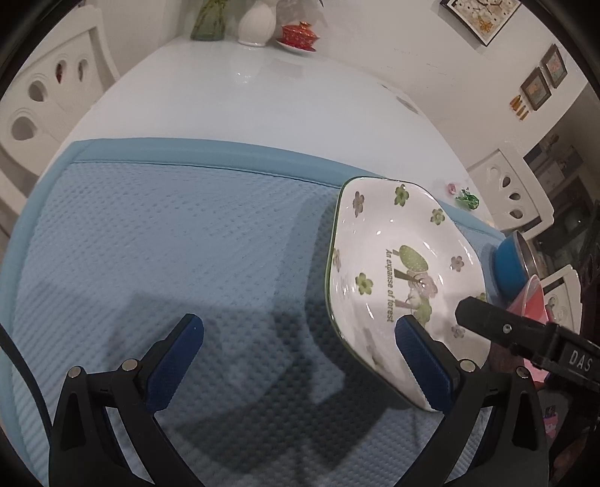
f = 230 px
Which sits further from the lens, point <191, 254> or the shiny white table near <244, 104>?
shiny white table near <244, 104>
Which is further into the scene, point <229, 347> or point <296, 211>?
point <296, 211>
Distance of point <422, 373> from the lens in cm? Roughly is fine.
7
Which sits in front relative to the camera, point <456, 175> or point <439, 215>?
point <439, 215>
